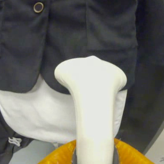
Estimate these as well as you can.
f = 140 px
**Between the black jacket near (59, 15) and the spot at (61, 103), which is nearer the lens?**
The black jacket near (59, 15)

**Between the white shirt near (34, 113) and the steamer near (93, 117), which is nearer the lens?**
The steamer

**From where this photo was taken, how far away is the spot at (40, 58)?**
25.0 cm

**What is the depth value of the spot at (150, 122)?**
35.3 cm

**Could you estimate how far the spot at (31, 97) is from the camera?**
28.6 cm

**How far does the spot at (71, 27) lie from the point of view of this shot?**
23.9 cm

